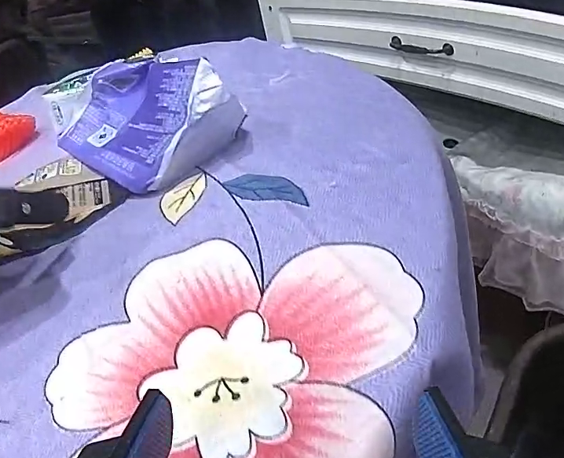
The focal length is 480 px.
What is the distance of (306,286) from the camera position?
0.674ft

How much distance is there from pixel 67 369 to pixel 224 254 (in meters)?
0.09

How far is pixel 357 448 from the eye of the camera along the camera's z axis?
0.14 metres

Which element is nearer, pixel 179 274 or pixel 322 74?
pixel 179 274

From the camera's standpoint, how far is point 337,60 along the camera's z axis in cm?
43.6

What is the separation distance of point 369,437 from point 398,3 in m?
0.68

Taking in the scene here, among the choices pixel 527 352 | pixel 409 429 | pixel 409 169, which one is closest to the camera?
pixel 409 429

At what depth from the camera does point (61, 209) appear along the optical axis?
261mm

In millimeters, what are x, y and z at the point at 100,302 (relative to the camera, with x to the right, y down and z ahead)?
(-90, 35, 224)

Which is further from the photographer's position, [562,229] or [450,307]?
[562,229]

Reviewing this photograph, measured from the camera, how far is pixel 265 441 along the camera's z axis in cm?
14.9

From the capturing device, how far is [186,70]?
30.1cm

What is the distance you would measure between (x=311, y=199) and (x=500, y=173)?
0.54 meters

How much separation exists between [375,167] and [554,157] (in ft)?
1.83

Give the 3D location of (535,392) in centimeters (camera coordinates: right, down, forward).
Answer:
(22.3, 14.0, 36.5)

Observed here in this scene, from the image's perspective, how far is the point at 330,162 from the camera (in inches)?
11.19

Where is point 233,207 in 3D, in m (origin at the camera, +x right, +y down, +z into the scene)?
(-0.026, -0.012, 0.265)

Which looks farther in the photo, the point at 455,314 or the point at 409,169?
the point at 409,169

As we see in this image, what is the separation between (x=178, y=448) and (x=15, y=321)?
0.13 metres

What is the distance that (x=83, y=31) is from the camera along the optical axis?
5.733 feet

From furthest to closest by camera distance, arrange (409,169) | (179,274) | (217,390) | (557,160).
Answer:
(557,160)
(409,169)
(179,274)
(217,390)

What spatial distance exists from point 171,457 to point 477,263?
28.09 inches

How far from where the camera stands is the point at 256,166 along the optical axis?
0.978ft
